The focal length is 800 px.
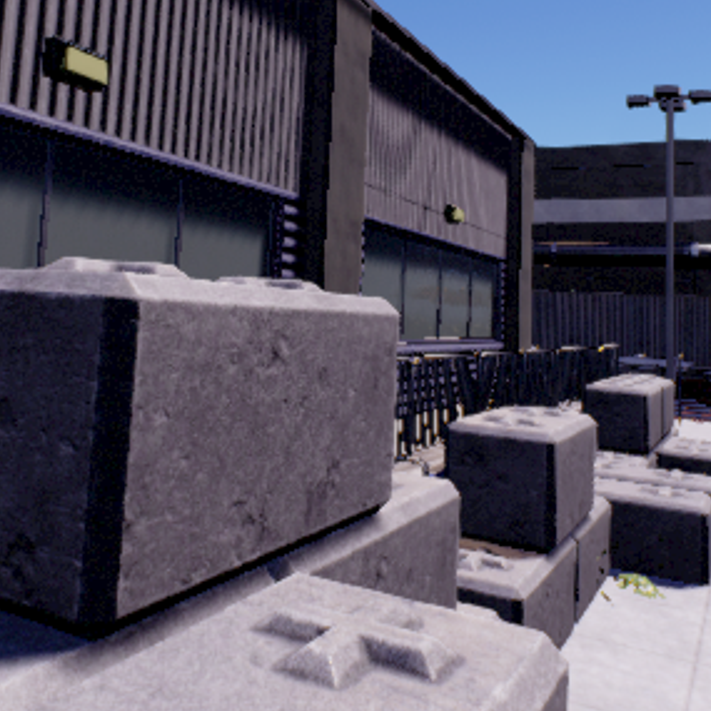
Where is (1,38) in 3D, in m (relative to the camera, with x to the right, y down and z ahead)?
(-2.28, -2.04, 4.71)

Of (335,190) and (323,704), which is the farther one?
(335,190)

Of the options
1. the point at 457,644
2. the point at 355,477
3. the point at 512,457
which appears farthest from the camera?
the point at 512,457

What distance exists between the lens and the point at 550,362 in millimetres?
12090

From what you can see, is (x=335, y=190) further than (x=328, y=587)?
Yes

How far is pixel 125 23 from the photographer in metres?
5.69

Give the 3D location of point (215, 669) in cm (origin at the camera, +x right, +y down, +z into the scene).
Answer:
(-37, 77, 220)

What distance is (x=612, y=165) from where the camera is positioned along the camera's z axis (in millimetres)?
35459

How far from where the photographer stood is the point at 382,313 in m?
3.72

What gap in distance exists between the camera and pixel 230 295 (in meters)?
2.65

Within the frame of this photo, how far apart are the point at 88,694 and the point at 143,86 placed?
16.4 feet

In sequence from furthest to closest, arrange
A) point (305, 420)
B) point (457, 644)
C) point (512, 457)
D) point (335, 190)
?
point (335, 190), point (512, 457), point (305, 420), point (457, 644)

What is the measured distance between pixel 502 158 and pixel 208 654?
1391cm

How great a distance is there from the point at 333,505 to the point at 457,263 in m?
10.3

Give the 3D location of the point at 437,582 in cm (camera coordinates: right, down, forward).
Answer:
(41, 115, 457)

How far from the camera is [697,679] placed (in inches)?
283

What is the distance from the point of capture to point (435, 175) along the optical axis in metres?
11.8

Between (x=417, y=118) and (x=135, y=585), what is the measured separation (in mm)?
9782

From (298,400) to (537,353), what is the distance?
8.81 metres

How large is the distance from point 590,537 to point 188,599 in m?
6.75

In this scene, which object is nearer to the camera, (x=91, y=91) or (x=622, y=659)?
(x=91, y=91)

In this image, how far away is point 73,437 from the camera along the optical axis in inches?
87.8

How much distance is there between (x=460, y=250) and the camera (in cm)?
1321
